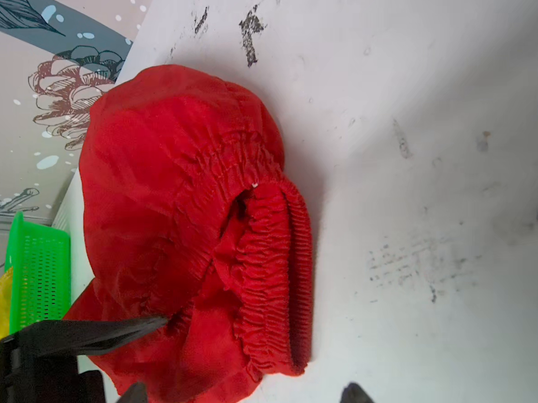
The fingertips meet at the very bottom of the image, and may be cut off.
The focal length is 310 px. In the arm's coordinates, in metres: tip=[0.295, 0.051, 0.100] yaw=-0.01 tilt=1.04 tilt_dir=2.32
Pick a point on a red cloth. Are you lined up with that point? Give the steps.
Red cloth: at (198, 243)
Going straight down, the gripper lands at: (378, 356)
Error right in the image: about -0.109 m
Error up in the image: about 0.062 m
Image right, in the arm's axes = (cos(yaw), sin(yaw)) = (cos(-0.01), sin(-0.01)) = (1.000, -0.010)
Image up, in the arm's axes = (-sin(yaw), cos(yaw)) = (0.010, 1.000)
Move = error right * image right + error up * image up = -0.109 * (1.000, -0.010) + 0.062 * (0.010, 1.000) = (-0.108, 0.063) m
Goal = tip + move = (0.295, 0.051) + (-0.108, 0.063) = (0.187, 0.114) m
Distance to move = sqrt((-0.108)^2 + 0.063^2) = 0.125 m
Lined up (within 0.02 m)? 0.125 >= 0.02, so no
